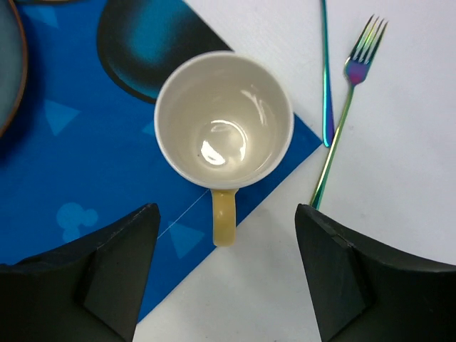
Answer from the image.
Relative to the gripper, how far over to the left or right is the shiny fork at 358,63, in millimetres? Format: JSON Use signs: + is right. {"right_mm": 126}
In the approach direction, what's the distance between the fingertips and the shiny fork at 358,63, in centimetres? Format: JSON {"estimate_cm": 16.9}
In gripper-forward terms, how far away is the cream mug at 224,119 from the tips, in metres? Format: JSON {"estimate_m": 0.102}
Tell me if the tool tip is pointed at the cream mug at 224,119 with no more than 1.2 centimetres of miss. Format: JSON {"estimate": false}
